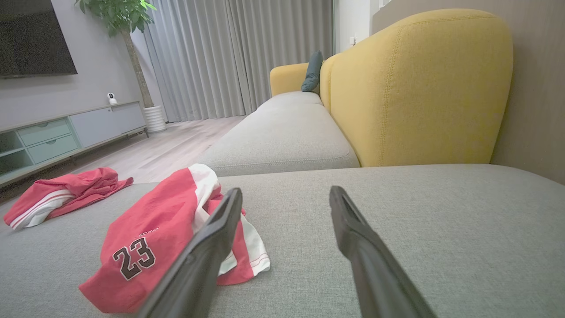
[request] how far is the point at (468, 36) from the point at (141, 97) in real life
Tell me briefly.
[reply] My estimate is 4038 mm.
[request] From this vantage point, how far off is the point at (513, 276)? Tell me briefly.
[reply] 192 mm or so.
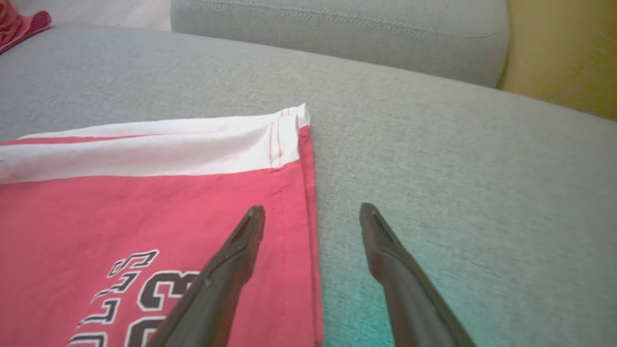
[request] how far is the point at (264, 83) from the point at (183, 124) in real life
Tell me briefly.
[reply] My estimate is 76 mm.
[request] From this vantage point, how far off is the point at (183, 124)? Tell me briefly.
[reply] 161 mm or so.
